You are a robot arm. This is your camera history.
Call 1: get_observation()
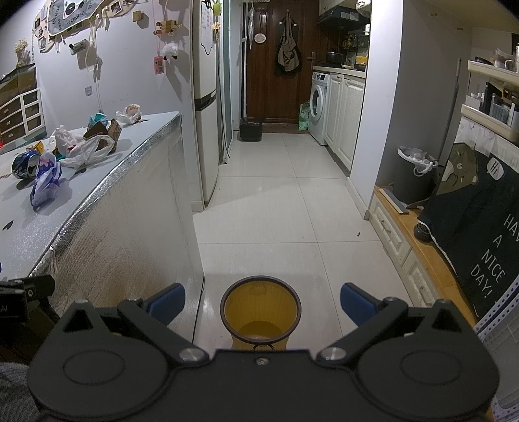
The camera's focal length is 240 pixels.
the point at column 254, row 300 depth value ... 0.87 metres
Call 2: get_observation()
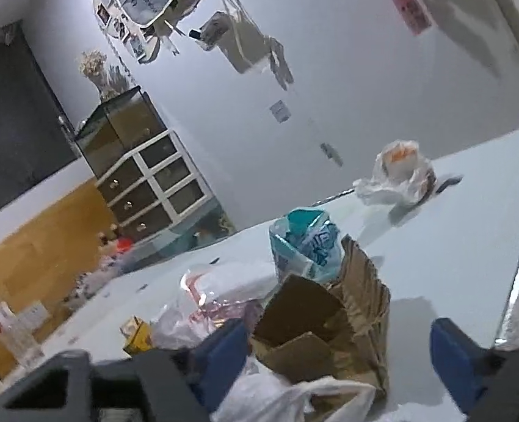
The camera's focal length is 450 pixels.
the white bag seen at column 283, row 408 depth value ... 0.19 metres
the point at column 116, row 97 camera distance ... 1.54 metres
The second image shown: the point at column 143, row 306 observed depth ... 0.77 metres
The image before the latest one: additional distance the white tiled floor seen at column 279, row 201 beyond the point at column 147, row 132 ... 1.18 metres
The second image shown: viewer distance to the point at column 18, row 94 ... 1.91 metres
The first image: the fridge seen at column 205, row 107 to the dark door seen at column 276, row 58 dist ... 2.12 metres
